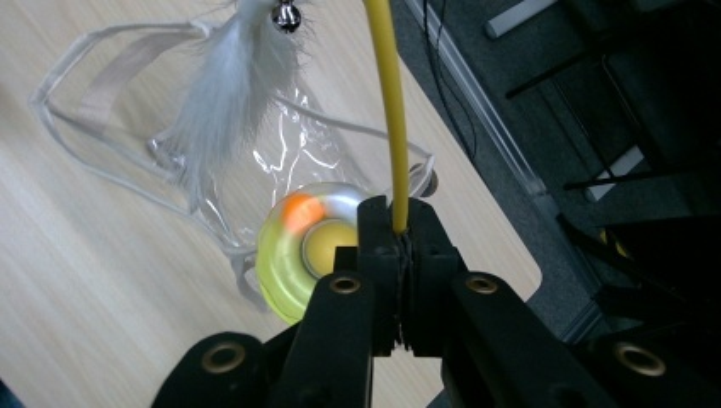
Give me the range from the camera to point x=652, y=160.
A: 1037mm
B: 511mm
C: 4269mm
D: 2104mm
A
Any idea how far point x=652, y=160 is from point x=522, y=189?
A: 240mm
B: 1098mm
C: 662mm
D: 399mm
D
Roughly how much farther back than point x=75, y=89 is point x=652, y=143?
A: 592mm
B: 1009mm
A
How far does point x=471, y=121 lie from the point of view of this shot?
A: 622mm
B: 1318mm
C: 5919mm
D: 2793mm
B
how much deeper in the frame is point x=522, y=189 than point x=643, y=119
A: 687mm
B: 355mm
B
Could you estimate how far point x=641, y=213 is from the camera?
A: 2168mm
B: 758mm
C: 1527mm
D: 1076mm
C
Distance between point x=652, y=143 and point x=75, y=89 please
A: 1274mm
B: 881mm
A
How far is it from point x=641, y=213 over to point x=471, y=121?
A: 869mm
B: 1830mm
A
